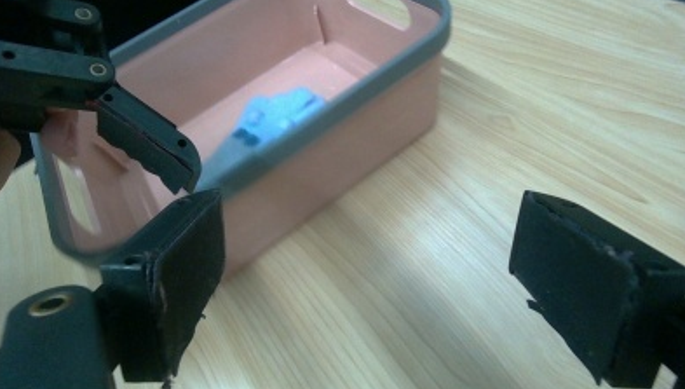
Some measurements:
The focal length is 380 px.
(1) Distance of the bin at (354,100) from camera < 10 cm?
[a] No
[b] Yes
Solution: a
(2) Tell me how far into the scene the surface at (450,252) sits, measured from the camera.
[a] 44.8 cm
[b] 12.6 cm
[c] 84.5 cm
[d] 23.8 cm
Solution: d
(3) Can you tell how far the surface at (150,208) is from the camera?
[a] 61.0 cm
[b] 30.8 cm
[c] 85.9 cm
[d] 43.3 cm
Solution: b
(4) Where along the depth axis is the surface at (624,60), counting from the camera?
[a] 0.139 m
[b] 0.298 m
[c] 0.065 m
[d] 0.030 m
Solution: b
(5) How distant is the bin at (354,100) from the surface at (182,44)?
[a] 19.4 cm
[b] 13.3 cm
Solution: a
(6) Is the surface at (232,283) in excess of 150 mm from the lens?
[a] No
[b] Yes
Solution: b
